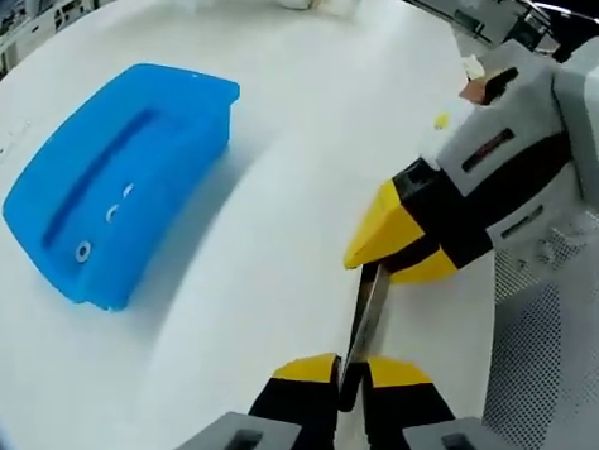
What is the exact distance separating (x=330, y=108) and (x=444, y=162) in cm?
19.8

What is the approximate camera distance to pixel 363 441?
117 millimetres

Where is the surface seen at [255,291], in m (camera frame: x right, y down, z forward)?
(-0.027, 0.040, 0.157)

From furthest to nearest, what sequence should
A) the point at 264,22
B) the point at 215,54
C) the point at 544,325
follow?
1. the point at 264,22
2. the point at 215,54
3. the point at 544,325

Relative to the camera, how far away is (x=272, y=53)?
0.308 meters

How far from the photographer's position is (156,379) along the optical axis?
119 millimetres

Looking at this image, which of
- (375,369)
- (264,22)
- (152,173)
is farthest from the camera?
(264,22)

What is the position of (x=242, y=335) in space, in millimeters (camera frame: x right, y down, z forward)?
(-35, 63, 143)

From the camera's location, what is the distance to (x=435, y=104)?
0.319 m

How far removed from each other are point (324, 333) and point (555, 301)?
238 mm

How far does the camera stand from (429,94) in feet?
1.089

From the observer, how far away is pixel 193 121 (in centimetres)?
20.7

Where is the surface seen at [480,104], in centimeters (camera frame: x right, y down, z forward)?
(6.8, -4.8, 7.7)

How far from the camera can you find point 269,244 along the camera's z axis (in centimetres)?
17.4

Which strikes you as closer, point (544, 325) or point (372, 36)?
point (544, 325)

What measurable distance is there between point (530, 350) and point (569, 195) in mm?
187

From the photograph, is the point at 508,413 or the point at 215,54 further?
the point at 215,54

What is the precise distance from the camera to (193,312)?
144mm

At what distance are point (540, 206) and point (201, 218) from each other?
203mm

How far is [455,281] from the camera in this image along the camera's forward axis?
7.06 inches

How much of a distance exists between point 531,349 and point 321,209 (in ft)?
0.809

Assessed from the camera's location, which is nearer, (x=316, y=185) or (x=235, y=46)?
(x=316, y=185)

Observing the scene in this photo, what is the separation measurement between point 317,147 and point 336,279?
0.390 feet
